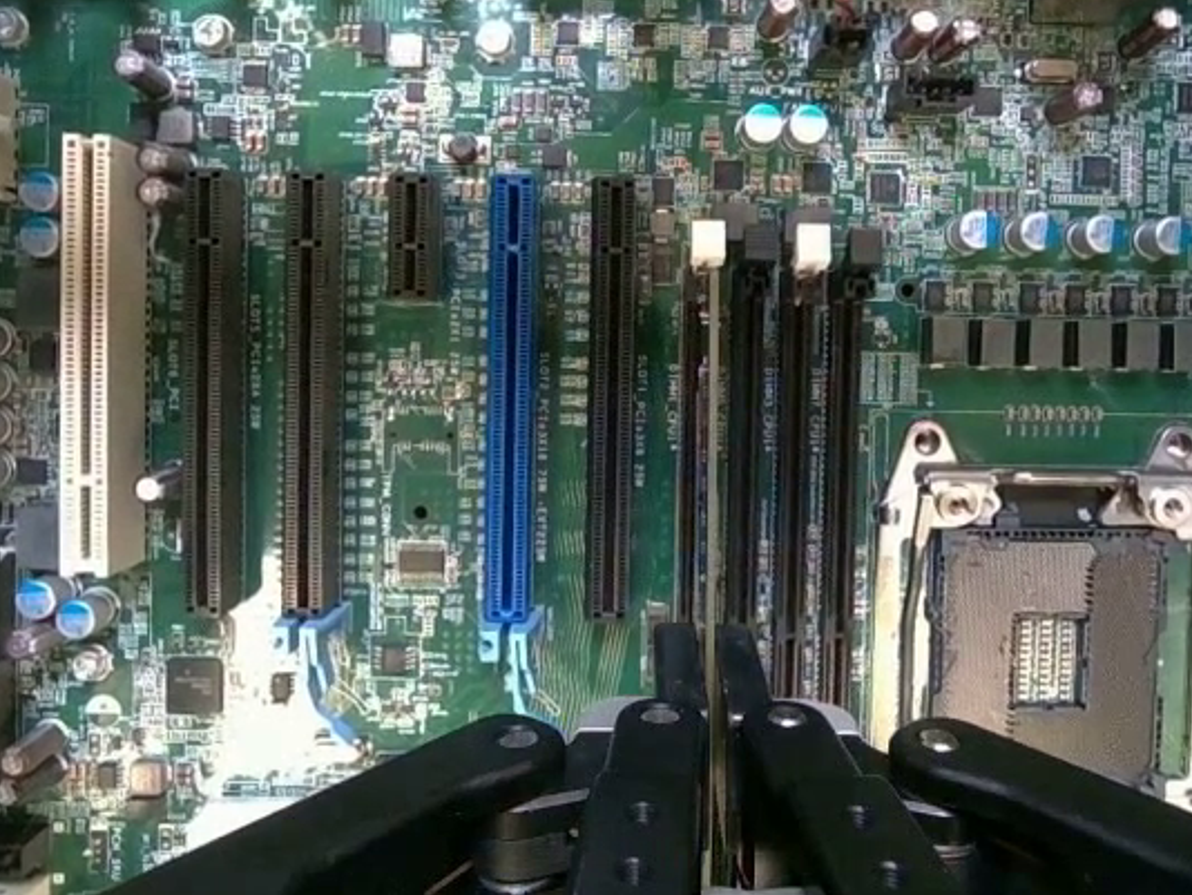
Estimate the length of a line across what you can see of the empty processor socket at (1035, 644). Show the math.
Real span ≈ 5.0 cm
Edge pixels: (933, 632), (1157, 660)
Span in the image = √((1157 - 933)² + (660 - 632)²) = 226 px
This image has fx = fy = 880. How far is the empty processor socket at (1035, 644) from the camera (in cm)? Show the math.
Depth = focal length · real span / span in the image = 880 · 5.0 / 226 = 19.5 cm
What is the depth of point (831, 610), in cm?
18.6
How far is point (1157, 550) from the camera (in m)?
0.19
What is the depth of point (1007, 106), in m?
0.19
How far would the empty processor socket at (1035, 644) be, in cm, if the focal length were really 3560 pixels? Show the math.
Depth = focal length · real span / span in the image = 3560 · 5.0 / 226 = 78.8 cm
